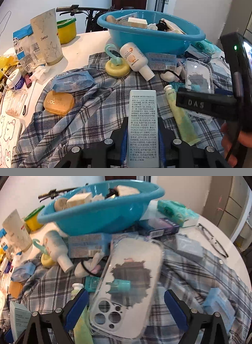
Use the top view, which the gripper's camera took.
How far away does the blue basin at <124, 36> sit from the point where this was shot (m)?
Its depth is about 0.237 metres.
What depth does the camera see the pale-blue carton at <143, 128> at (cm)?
Roughly 9.8 centimetres from the viewpoint.
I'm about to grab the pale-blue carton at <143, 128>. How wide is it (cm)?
Somewhere near 2.8 centimetres.
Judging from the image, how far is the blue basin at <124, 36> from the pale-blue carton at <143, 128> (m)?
Close to 0.218 metres.
